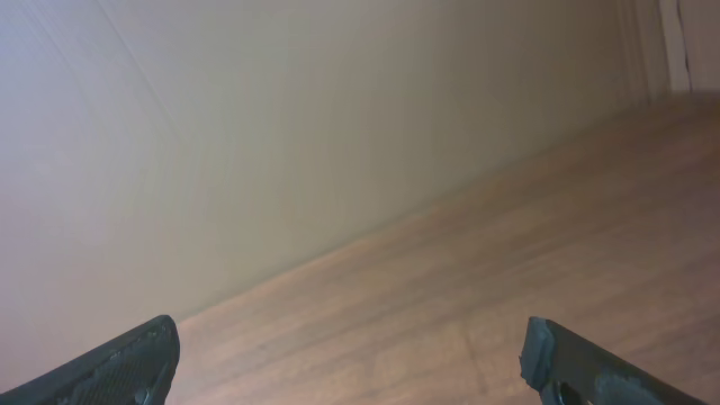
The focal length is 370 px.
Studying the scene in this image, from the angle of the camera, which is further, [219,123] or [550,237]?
[219,123]

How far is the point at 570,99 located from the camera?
59.1 centimetres

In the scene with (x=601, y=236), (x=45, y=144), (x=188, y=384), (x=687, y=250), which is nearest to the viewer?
(x=687, y=250)

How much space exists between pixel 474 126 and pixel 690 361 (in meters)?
0.429

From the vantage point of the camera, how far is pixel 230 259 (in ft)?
2.187

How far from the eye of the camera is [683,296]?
0.281 metres

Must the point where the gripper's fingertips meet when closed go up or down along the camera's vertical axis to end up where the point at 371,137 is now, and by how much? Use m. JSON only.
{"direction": "up", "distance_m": 0.140}

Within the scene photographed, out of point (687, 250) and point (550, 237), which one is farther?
point (550, 237)

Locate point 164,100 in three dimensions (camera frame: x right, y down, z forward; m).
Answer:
(-0.303, -0.160, 0.573)

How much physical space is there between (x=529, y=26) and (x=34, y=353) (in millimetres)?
1079

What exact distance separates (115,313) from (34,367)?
0.221 meters

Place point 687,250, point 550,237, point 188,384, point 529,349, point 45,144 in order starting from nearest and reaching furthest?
point 529,349 → point 687,250 → point 550,237 → point 188,384 → point 45,144

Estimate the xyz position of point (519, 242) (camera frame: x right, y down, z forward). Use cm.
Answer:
(19.3, 4.8, 43.1)

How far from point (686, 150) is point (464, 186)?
0.291 meters

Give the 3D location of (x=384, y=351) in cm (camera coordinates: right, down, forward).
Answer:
(2.9, 15.6, 38.0)

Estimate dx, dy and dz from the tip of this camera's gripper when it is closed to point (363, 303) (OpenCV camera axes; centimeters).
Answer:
(1.0, 9.7, 37.9)

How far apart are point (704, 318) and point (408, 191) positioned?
16.54 inches

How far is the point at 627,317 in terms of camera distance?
0.288 metres

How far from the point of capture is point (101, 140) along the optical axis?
1.931 feet

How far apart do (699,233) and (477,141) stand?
331 mm

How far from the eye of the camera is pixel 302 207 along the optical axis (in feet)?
2.094

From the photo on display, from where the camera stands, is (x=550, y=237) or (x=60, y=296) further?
(x=60, y=296)

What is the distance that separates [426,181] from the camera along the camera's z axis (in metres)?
0.630

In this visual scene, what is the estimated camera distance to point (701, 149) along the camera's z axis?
424mm

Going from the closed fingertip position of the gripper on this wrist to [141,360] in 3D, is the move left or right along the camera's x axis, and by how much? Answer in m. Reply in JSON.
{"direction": "left", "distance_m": 0.046}

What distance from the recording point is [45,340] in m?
0.707

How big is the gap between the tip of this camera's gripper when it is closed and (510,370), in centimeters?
25.8
